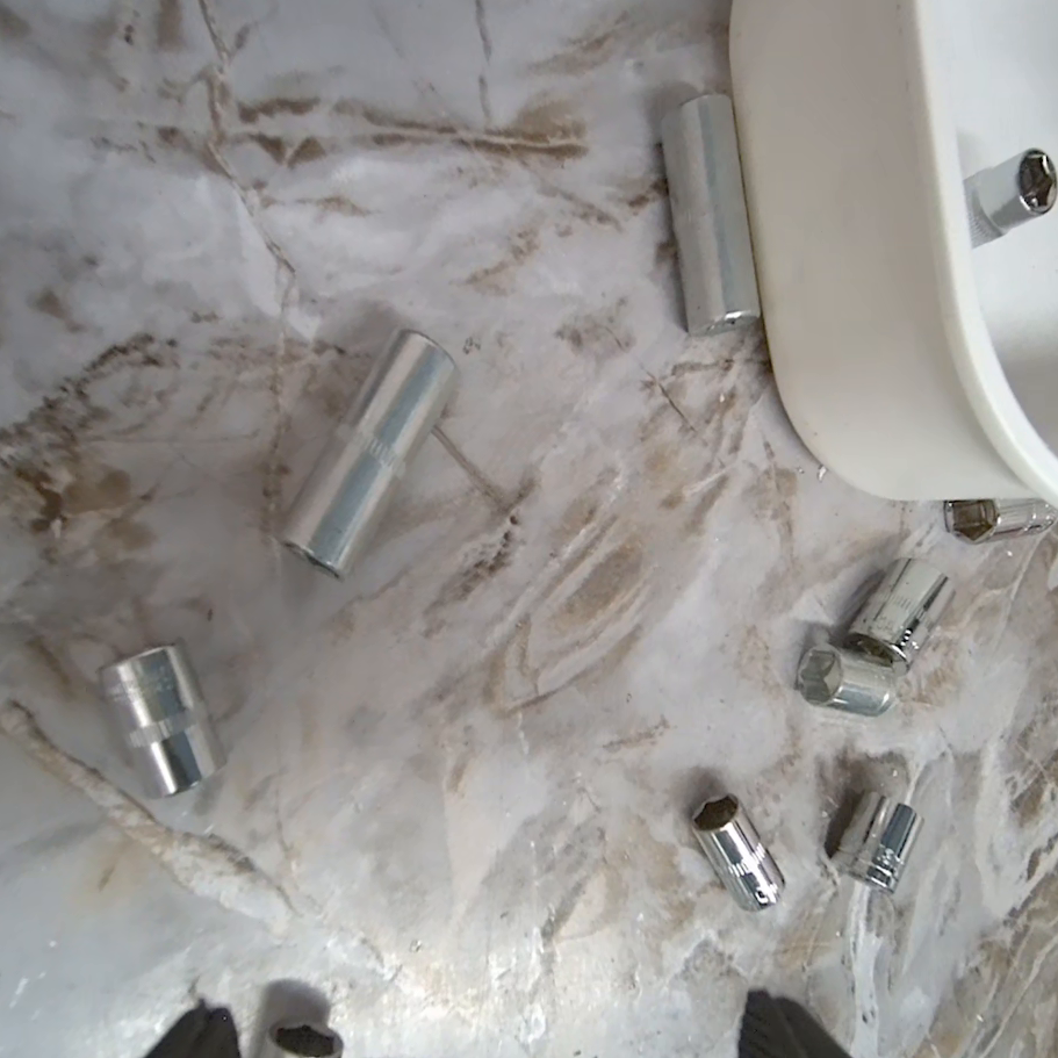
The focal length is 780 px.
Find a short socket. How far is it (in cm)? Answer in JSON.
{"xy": [153, 699], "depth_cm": 14.1}
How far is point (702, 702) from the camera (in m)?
0.199
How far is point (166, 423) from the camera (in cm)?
15.3
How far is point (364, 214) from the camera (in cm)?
16.6
